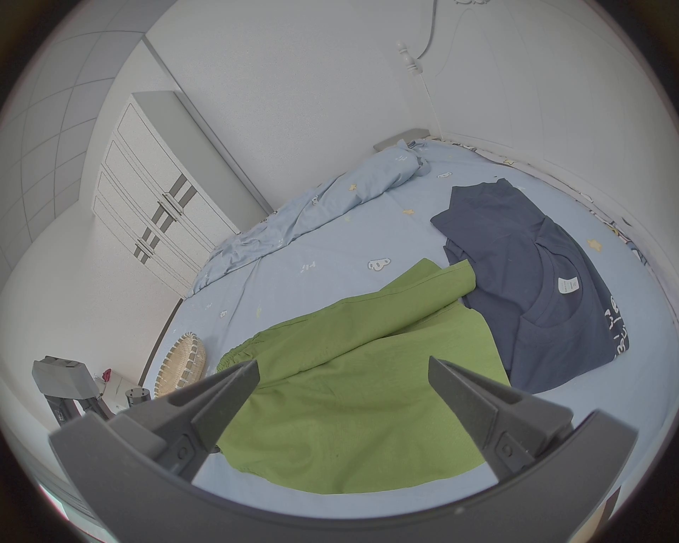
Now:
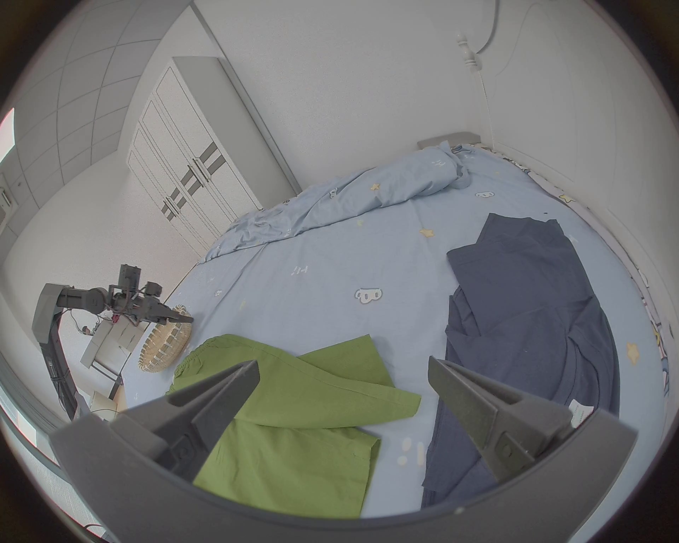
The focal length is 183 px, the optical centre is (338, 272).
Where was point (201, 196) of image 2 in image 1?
[174, 232]
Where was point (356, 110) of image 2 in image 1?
[313, 126]
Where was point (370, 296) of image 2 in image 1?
[381, 263]
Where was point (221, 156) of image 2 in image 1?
[191, 187]
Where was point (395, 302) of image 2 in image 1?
[403, 262]
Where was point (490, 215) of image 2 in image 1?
[453, 188]
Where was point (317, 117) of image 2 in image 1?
[278, 137]
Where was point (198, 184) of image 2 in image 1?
[171, 219]
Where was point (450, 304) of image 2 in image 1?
[445, 251]
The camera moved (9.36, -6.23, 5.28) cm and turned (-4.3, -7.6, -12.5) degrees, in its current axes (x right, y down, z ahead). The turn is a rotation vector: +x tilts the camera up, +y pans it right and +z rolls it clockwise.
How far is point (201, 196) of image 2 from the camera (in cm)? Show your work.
Match in image 1: (174, 232)
Lens distortion: too large to triangulate
Estimated depth ≈ 137.6 cm
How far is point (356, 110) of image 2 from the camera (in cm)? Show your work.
Match in image 1: (313, 126)
Lens distortion: too large to triangulate
Estimated depth ≈ 109.6 cm
